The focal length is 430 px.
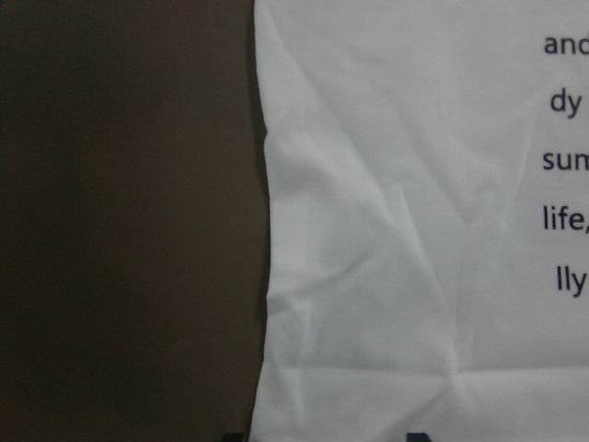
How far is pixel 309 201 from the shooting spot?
15.8 centimetres

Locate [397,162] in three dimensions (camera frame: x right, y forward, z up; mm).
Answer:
(38, 161, 23)

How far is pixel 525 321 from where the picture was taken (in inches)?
6.30

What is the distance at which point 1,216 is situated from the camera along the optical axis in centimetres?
15.3

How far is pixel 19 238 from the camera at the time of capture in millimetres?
153

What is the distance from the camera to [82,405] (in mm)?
151

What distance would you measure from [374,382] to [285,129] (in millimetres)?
98

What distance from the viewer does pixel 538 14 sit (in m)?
0.167

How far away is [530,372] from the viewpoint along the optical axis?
0.522 ft

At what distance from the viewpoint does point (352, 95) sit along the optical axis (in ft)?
0.528

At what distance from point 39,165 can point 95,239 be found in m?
0.034

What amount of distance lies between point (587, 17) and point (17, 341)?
0.811 feet

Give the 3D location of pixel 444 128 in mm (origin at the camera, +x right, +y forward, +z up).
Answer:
(56, 162, 36)

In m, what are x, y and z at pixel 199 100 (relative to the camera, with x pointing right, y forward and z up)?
(-0.035, 0.159, 0.045)

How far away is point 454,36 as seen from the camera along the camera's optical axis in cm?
16.4

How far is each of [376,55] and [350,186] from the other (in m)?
0.051

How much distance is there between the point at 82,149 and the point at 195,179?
42 mm

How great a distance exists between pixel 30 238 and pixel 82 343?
4.2 centimetres
